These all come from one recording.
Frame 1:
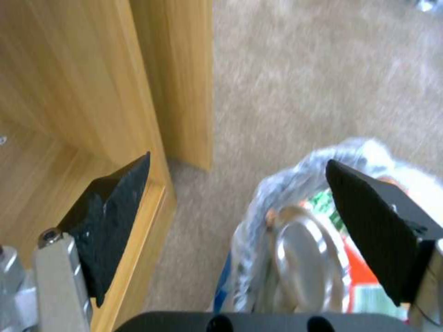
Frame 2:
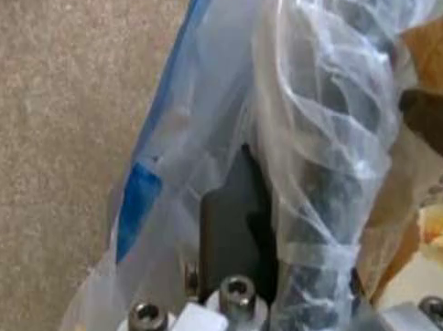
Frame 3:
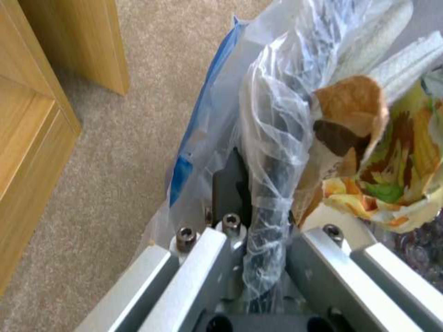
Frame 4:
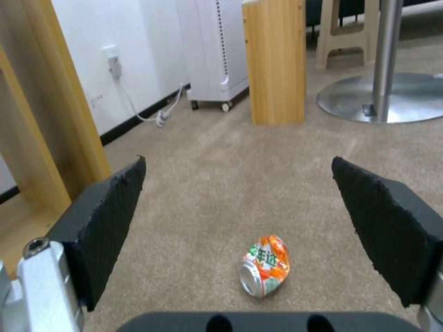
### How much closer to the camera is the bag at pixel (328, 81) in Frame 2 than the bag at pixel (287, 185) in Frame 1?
10.5 cm

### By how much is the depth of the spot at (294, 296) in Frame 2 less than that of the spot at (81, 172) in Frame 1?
31.1 cm

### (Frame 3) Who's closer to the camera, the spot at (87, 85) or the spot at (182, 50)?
the spot at (87, 85)

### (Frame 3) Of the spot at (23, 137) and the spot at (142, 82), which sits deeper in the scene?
the spot at (142, 82)

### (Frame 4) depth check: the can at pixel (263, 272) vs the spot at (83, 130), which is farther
the spot at (83, 130)

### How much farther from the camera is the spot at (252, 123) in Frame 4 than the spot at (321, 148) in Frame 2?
101.6 cm

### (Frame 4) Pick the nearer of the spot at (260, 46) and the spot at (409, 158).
the spot at (409, 158)

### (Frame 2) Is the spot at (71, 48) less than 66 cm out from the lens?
yes

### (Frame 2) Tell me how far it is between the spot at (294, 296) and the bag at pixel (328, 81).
3.7 cm

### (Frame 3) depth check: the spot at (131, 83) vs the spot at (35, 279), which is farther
the spot at (131, 83)

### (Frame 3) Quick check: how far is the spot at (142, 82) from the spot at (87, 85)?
10.6 cm

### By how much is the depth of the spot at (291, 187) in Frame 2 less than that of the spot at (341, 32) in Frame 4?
141.4 cm

